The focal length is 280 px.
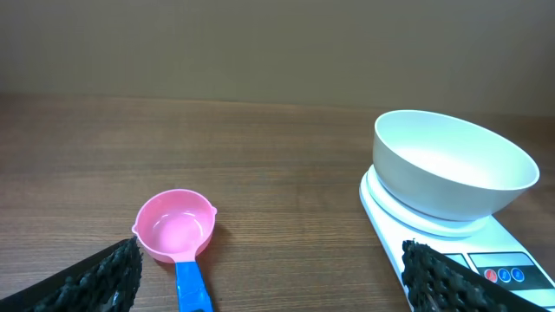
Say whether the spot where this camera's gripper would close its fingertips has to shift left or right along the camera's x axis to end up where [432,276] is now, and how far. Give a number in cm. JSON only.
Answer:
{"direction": "right", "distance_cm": 4.6}

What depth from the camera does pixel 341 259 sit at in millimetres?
296

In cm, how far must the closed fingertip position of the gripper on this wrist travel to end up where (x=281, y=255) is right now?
20.9

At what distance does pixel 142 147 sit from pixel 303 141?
0.260 meters

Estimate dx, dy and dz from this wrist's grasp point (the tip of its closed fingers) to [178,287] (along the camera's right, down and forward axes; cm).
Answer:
(-8.2, 7.4, 13.6)

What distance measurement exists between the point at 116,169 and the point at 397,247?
36.5 cm

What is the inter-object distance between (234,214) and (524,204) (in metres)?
0.412

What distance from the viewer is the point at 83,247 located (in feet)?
0.912

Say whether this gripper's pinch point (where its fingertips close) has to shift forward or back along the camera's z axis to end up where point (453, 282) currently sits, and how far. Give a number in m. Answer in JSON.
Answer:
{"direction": "back", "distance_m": 0.023}

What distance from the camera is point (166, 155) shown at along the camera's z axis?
42.1cm

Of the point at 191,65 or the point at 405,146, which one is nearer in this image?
the point at 405,146

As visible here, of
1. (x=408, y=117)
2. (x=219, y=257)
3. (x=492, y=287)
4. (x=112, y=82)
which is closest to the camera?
(x=492, y=287)

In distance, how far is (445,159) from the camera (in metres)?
0.385

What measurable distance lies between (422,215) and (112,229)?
33.3 cm

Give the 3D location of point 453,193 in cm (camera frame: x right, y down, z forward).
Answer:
(16.4, 3.4, 26.0)

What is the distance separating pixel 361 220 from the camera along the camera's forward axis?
1.135ft

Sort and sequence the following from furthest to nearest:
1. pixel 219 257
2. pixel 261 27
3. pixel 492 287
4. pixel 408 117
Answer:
pixel 261 27
pixel 408 117
pixel 219 257
pixel 492 287

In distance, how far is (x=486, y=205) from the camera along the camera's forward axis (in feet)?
0.863

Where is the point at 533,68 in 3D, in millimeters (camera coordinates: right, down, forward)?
(571, -197, 622)

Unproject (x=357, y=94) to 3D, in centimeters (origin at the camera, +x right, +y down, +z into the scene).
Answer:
(17.8, -14.0, 62.7)

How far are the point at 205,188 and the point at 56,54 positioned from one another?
1.425 ft

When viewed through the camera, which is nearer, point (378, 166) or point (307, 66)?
point (378, 166)

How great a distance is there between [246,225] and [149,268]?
0.350 feet

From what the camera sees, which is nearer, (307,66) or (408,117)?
(408,117)

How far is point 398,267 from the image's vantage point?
0.890 feet

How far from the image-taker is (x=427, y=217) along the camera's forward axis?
297mm

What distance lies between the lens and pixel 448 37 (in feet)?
1.861
